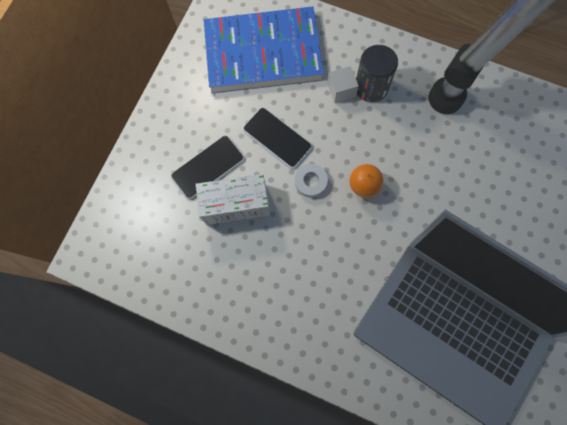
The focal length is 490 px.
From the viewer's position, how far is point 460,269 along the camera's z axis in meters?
0.910

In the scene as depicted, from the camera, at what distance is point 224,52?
105.5 cm

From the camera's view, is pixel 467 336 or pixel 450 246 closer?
pixel 450 246

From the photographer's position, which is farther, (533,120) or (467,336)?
(533,120)

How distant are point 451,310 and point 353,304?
0.602 ft

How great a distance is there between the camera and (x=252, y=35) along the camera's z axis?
1.063m

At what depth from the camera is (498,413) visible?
2.900 feet

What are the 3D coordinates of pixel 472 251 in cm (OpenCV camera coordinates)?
(32.1, 6.7, 82.8)

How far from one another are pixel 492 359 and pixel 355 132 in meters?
0.516

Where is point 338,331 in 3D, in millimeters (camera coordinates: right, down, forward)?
(106, 229, 938)

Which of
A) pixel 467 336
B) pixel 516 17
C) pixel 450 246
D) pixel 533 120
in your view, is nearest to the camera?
pixel 516 17

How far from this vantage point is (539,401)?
89.8 cm

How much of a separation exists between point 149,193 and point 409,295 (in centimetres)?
56.3

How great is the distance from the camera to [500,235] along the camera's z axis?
97.2 cm

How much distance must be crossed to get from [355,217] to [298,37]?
412 millimetres

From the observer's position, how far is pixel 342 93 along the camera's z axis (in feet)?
3.330

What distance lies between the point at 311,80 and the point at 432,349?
60.3 cm

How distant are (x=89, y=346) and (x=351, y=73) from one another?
0.722 m

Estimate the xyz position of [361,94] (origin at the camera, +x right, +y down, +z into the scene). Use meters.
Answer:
(0.164, -0.250, 1.030)

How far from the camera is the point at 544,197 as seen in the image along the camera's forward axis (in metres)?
0.987

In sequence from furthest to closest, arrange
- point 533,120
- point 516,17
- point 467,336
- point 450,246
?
point 533,120
point 467,336
point 450,246
point 516,17

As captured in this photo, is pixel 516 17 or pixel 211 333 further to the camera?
pixel 211 333

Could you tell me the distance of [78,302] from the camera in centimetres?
91.2
